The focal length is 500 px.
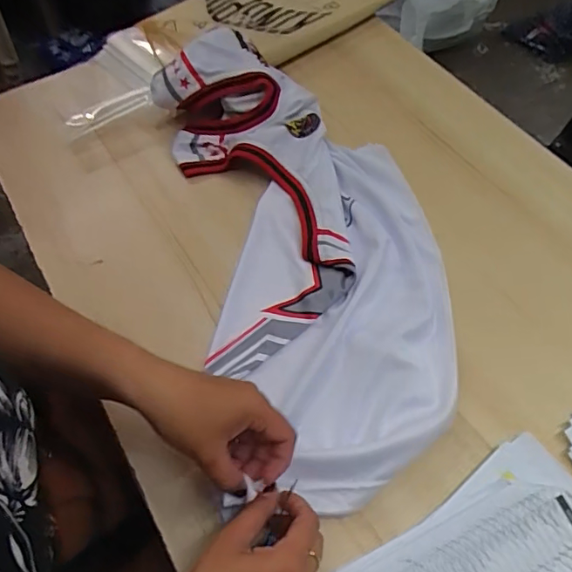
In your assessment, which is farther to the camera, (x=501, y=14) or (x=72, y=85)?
(x=501, y=14)

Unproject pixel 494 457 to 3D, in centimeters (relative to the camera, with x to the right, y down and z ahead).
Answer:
(17.6, 14.5, 42.6)

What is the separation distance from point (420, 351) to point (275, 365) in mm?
137

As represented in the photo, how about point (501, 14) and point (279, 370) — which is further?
point (501, 14)

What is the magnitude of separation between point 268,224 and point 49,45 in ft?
5.652

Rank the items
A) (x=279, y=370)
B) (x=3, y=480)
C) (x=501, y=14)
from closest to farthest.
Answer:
(x=3, y=480) < (x=279, y=370) < (x=501, y=14)

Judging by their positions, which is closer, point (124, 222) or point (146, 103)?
point (124, 222)

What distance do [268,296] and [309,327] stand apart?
0.178 feet

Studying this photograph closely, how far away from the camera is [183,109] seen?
2.083ft

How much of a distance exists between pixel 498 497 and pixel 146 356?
301mm

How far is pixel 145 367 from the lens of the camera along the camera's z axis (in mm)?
362

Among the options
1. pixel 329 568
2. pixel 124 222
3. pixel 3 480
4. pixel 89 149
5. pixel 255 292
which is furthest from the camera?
pixel 89 149

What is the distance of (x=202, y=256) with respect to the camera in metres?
0.551

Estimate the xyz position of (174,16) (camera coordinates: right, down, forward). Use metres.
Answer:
(-0.169, -0.411, 0.767)

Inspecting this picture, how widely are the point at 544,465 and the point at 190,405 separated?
0.978ft

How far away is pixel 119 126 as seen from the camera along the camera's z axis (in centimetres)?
67.5

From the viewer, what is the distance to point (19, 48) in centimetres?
180.5

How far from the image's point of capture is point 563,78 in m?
1.946

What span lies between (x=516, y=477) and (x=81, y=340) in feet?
1.187

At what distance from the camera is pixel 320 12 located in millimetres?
772

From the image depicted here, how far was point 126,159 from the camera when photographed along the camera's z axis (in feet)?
2.064

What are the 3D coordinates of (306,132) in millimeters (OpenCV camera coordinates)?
(25, -186, 611)

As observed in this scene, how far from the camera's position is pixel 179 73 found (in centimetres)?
61.7
